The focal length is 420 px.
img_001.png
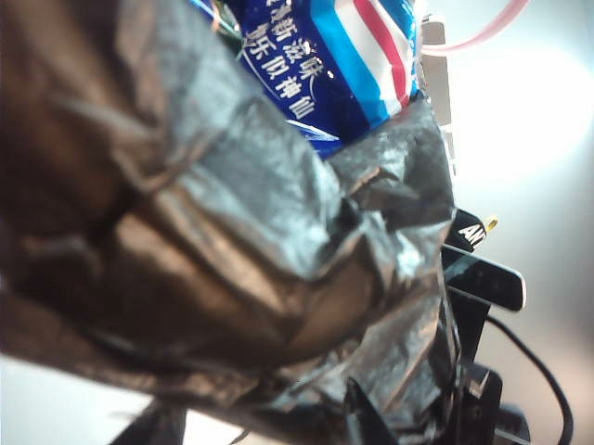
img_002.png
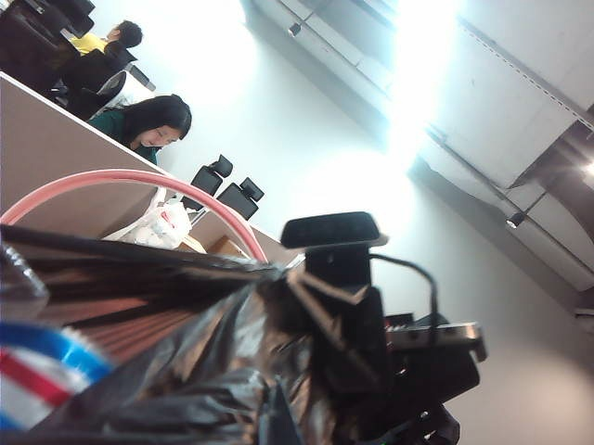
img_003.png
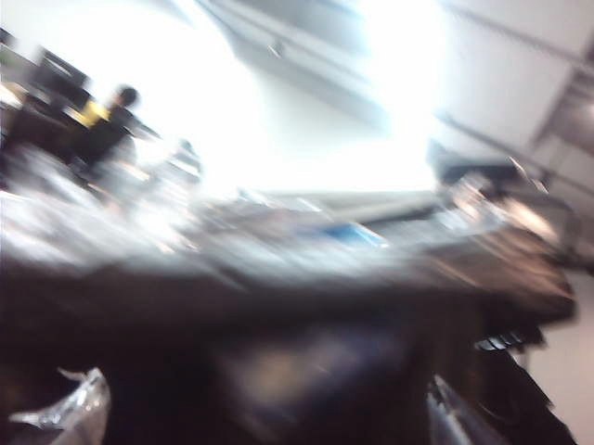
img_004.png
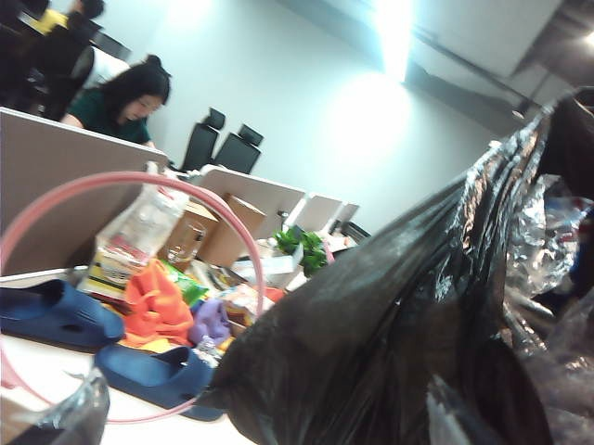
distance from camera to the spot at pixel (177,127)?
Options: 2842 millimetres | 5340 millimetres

5340 millimetres

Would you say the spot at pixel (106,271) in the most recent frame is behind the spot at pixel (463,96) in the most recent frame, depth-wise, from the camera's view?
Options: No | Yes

No

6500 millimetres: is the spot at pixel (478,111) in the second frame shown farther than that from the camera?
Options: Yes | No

No

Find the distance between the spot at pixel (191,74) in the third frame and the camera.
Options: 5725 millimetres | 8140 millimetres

5725 millimetres

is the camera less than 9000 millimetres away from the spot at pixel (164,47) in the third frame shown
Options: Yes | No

Yes

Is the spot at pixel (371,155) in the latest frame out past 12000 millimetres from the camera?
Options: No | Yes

No

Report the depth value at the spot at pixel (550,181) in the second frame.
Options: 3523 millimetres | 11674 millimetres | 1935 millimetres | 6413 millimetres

3523 millimetres

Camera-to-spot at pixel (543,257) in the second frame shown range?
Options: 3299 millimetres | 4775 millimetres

4775 millimetres

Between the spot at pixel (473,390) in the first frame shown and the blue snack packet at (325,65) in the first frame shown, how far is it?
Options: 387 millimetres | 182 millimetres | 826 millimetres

182 millimetres

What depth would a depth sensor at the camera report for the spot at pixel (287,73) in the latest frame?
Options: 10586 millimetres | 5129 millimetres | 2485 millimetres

5129 millimetres

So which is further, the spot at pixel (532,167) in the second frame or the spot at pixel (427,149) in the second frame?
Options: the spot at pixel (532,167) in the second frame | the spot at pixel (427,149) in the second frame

the spot at pixel (427,149) in the second frame

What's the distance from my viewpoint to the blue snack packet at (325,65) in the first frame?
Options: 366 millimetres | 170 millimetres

170 millimetres

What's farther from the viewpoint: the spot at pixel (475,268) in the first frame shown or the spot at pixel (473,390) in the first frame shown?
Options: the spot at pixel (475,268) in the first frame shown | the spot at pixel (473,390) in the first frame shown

the spot at pixel (475,268) in the first frame shown

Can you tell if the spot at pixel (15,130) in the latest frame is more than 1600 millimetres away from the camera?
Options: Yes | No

No

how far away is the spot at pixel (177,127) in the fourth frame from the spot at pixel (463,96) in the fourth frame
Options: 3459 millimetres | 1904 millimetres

3459 millimetres

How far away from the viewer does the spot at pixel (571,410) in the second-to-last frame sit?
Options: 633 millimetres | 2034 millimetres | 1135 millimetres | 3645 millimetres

3645 millimetres

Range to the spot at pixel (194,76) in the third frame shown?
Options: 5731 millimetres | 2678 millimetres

5731 millimetres

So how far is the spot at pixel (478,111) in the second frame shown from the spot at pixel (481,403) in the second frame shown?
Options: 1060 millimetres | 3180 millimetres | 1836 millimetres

3180 millimetres

